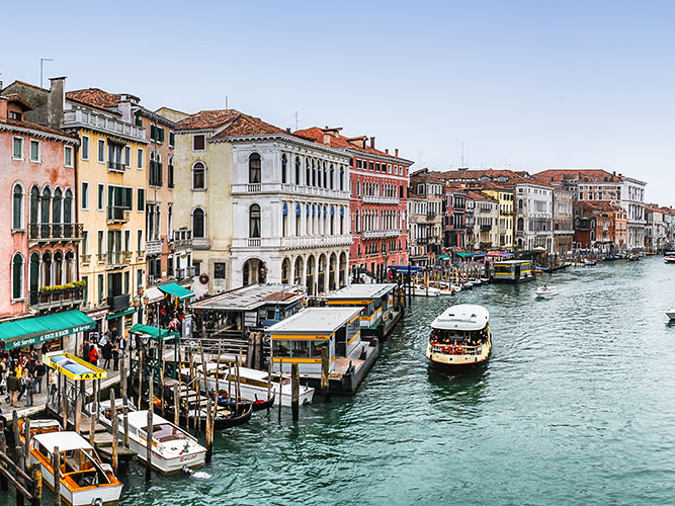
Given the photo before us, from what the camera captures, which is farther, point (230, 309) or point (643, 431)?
point (230, 309)

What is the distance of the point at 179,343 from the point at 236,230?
16.8 metres

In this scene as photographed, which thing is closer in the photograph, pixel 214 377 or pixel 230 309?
pixel 214 377

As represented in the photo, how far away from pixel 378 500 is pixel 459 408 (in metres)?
9.12

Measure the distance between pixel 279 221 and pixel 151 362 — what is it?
72.2 ft

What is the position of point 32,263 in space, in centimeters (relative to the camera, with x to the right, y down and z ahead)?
(-887, 31, 3236)

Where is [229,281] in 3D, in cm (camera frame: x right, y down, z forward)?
(-517, 141, 5200)

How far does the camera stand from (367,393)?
106ft

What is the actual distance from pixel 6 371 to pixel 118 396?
300 centimetres

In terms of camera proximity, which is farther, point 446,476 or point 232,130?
point 232,130

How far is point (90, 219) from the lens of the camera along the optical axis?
118ft

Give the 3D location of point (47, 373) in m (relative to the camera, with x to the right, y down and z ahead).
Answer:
(-7.52, 3.18, 28.71)

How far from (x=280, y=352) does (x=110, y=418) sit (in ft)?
22.1

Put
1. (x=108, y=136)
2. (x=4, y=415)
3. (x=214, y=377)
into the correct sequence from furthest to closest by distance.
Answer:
(x=108, y=136)
(x=214, y=377)
(x=4, y=415)

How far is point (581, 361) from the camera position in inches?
1529

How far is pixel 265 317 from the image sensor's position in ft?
131

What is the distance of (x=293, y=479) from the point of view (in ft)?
75.8

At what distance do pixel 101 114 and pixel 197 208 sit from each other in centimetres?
1628

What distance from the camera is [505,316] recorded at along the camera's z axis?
55820 millimetres

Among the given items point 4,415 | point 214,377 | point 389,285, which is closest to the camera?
point 4,415

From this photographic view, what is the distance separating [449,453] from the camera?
2494cm

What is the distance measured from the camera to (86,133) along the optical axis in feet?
117

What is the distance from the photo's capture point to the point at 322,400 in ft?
101
